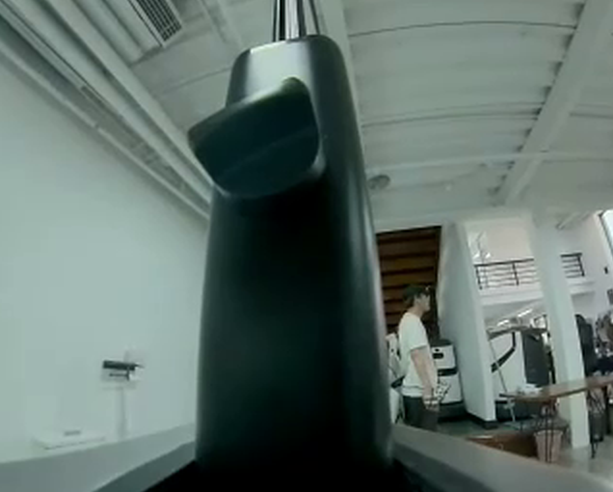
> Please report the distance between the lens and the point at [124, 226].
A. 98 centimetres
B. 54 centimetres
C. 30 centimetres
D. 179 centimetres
D
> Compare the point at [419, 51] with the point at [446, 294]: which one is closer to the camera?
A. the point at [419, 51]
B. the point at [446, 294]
A
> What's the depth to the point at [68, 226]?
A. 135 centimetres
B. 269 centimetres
A
